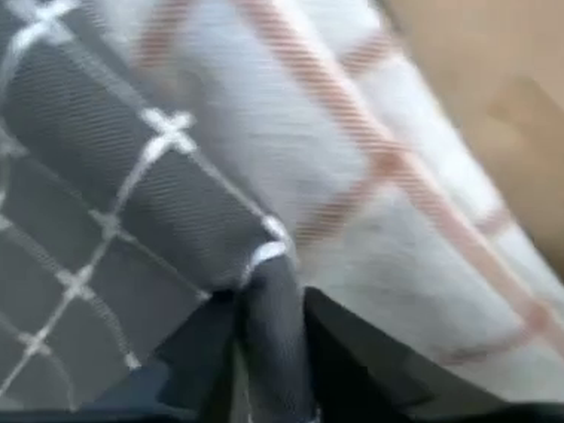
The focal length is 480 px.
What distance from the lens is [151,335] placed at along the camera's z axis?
126 mm

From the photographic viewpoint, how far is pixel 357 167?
12.3 cm

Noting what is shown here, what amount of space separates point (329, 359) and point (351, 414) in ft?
0.036

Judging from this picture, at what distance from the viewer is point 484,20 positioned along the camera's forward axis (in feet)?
0.523

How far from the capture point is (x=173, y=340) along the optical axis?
0.245ft

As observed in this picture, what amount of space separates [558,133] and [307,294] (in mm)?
120

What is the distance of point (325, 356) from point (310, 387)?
0.011 m

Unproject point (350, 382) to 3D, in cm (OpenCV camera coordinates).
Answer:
(1.0, 2.6, 7.4)

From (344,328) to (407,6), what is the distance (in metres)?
0.115

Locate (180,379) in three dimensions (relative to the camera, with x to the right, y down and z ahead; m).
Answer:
(-0.014, 0.022, 0.062)

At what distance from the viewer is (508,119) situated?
17.1 cm

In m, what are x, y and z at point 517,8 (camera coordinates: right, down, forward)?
(0.071, -0.062, 0.158)

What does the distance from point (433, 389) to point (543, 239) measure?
5.68 inches

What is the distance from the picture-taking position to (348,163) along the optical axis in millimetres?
123

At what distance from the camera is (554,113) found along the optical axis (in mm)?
170

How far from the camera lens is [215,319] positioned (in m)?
0.084

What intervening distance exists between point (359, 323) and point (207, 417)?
0.037m

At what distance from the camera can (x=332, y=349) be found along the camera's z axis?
81mm
